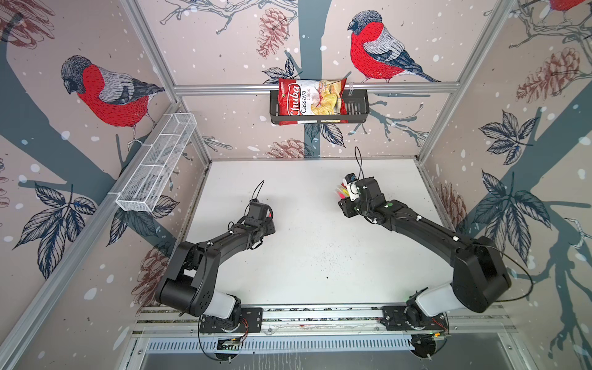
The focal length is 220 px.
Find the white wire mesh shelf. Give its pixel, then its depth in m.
(173, 136), 0.892 m
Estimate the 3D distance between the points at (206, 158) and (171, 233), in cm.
44.1
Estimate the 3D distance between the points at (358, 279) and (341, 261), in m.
0.088
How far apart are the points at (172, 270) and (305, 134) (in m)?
0.874
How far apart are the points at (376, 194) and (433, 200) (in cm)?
58.0
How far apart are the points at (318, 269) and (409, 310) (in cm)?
32.4
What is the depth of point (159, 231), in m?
0.880
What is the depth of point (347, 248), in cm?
90.8
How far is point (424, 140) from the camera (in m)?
1.189
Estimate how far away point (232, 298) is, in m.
0.643
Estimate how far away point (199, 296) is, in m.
0.432
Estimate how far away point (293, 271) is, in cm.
85.8
